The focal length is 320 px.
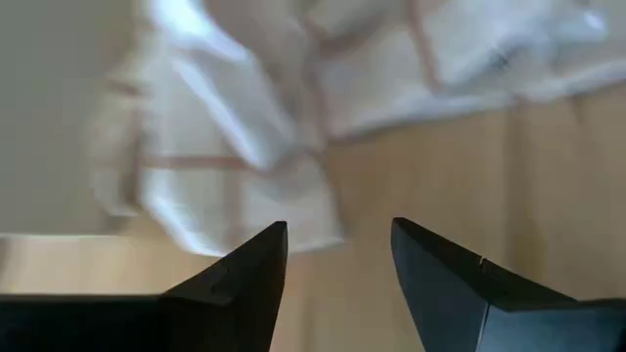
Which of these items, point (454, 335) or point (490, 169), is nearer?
point (454, 335)

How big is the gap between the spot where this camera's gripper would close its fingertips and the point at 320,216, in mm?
44

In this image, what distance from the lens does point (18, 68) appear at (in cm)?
17.8

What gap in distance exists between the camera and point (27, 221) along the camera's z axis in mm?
189

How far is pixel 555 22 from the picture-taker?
128 mm

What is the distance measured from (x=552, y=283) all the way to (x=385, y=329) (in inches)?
2.56

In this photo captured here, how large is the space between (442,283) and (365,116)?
0.097 meters

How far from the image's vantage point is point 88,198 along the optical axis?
221 mm

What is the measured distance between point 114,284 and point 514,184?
0.749 feet

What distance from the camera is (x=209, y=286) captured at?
6.1 cm

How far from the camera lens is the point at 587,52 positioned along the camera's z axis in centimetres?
12.2

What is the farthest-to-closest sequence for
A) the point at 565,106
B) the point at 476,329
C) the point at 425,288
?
the point at 565,106 → the point at 425,288 → the point at 476,329

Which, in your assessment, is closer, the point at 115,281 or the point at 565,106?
the point at 565,106

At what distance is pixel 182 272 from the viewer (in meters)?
0.183

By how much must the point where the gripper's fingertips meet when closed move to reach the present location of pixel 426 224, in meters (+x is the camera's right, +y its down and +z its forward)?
(0.037, 0.000, 0.025)

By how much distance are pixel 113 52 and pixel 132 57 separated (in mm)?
12

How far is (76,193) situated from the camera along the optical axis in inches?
8.39

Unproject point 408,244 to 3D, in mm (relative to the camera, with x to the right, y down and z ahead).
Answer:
(27, 19, 92)

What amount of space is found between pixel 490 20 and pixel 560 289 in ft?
0.372

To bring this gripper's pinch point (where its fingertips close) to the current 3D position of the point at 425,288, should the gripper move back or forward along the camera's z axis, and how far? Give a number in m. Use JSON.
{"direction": "back", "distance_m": 0.028}

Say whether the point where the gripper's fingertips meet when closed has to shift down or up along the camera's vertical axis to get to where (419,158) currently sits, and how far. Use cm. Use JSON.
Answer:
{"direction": "up", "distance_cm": 2.8}

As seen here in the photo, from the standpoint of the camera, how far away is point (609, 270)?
0.108 m

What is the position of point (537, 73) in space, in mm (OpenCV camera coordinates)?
(90, -43, 127)

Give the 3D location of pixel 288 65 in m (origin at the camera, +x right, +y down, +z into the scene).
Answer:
(-0.015, -0.063, 0.176)

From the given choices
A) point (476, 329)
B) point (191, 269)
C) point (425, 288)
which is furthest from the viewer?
point (191, 269)

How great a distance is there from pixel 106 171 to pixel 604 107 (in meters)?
0.278

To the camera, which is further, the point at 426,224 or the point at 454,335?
the point at 426,224
